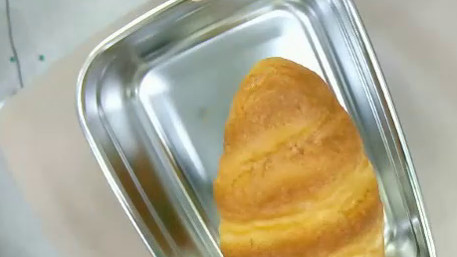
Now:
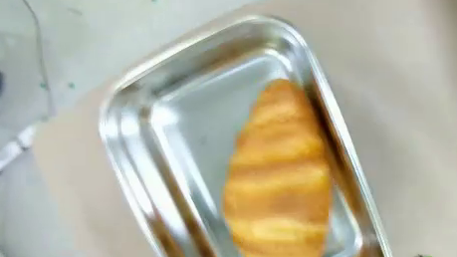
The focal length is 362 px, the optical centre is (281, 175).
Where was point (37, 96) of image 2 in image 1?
[6, 70]
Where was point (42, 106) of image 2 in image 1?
[11, 80]
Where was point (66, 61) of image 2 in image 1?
[35, 32]
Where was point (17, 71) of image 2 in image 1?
out of view
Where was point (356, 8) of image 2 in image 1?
out of view
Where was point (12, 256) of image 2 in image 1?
out of view
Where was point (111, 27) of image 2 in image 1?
out of view
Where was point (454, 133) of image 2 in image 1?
out of view
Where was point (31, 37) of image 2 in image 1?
out of view
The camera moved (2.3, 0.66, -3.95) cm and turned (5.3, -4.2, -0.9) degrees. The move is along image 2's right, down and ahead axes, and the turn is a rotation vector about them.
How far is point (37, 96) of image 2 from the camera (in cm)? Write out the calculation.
Same point in image 1: (6, 70)
Lens distortion: too large to triangulate
Estimated depth ≈ 115.1 cm
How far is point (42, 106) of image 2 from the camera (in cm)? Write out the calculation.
Same point in image 1: (11, 80)
Lens distortion: too large to triangulate
Estimated depth ≈ 115.8 cm
